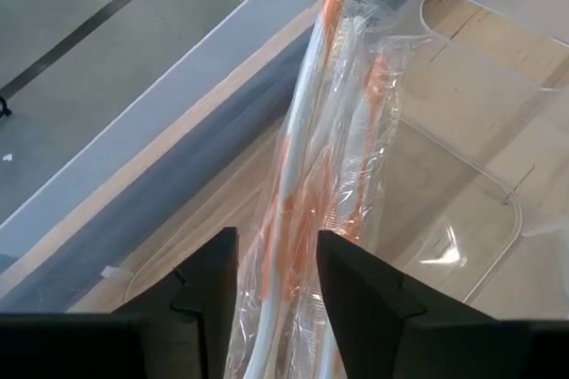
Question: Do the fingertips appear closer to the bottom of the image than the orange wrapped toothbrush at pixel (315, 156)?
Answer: yes

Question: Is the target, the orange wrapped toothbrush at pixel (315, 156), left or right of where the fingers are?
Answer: right

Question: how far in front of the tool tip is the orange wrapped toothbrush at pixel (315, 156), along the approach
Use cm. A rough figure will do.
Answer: 3

